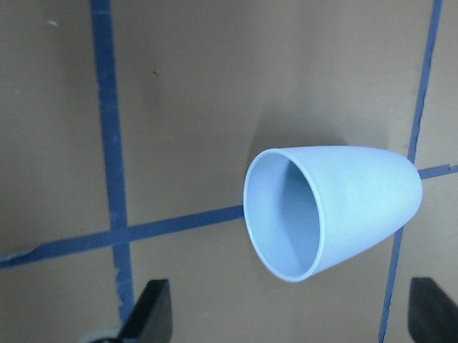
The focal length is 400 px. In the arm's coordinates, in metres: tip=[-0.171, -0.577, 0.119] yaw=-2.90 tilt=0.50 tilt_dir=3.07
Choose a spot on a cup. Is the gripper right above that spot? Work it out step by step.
Cup: at (324, 202)
Where the gripper would land: (200, 197)
Offset right in the image ≈ 0.045 m
Offset up in the image ≈ 0.014 m
Image right, in the arm's axes = (cos(yaw), sin(yaw)) = (cos(-2.90), sin(-2.90)) = (-0.971, -0.239)
Image up, in the arm's axes = (-sin(yaw), cos(yaw)) = (0.239, -0.971)
Move = offset right · image right + offset up · image up = 0.045 · (-0.971, -0.239) + 0.014 · (0.239, -0.971) = (-0.040, -0.024) m
New position = tip + move = (-0.171, -0.577) + (-0.040, -0.024) = (-0.211, -0.601) m
Length of the move = √((-0.040)² + (-0.024)²) = 0.047 m
Lined up (within 0.02 m)? 0.047 ≥ 0.02, so no
